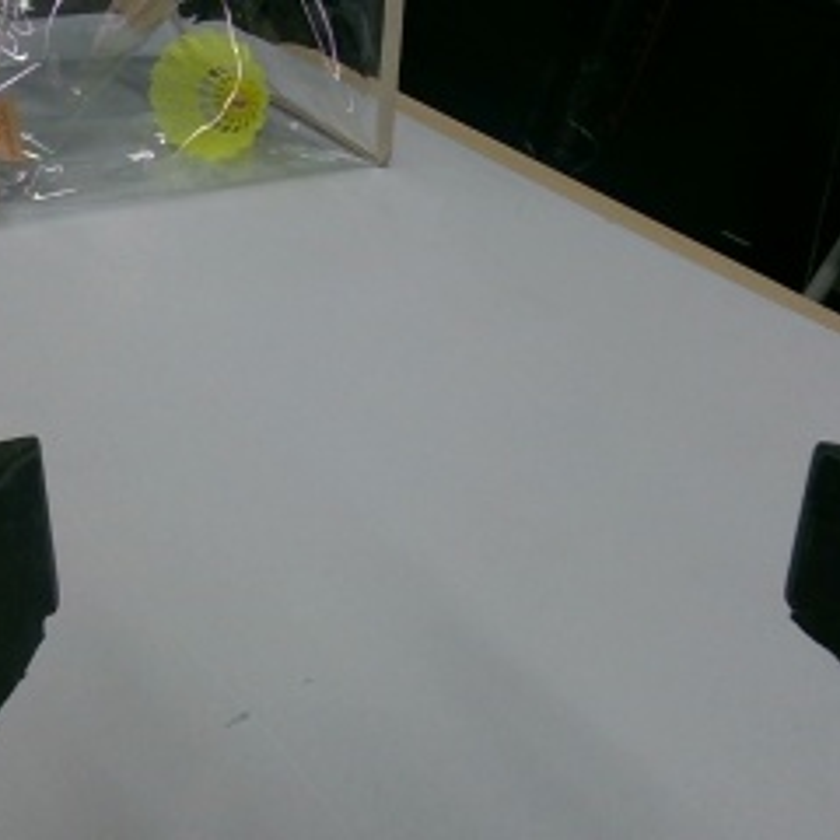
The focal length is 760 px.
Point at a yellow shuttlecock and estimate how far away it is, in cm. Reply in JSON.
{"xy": [211, 96], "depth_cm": 41.5}
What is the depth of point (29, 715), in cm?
16.5
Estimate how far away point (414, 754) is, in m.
0.18
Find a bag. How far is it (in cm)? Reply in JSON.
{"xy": [43, 99], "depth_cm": 42.5}
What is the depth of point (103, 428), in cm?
24.0
